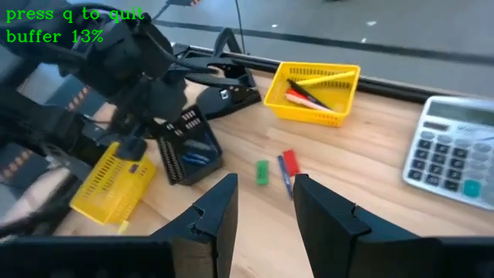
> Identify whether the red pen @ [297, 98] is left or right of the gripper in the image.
right
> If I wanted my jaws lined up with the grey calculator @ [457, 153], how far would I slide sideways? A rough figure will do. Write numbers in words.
twelve inches right
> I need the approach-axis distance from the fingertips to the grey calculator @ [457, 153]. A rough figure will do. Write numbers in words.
nine inches
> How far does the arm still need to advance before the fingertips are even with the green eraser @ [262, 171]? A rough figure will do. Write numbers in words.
twelve inches
